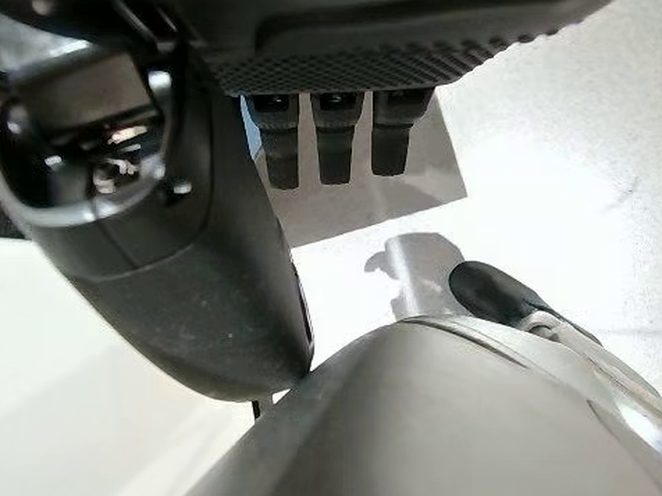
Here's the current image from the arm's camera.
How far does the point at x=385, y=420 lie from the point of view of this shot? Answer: 0.079 metres.
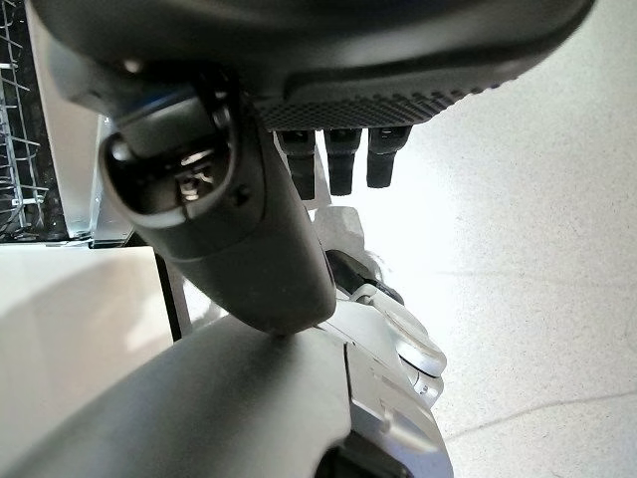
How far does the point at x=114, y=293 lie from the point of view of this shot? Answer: 0.528 metres.
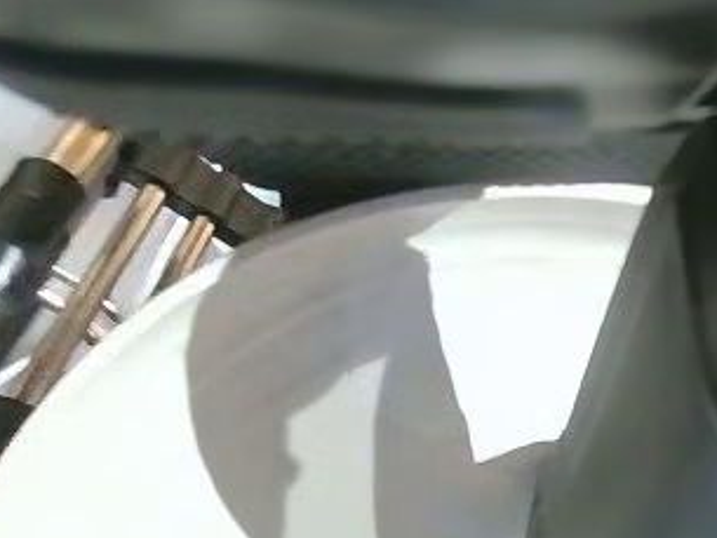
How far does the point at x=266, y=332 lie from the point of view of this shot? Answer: 0.128 metres.
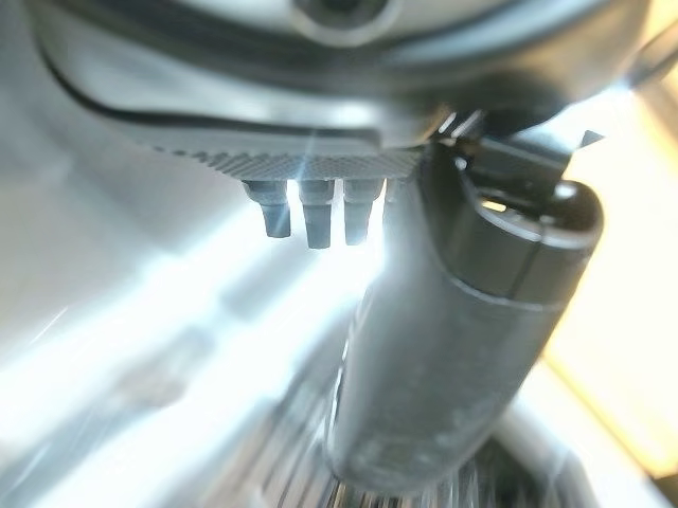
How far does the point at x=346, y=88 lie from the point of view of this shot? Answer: 0.048 metres.
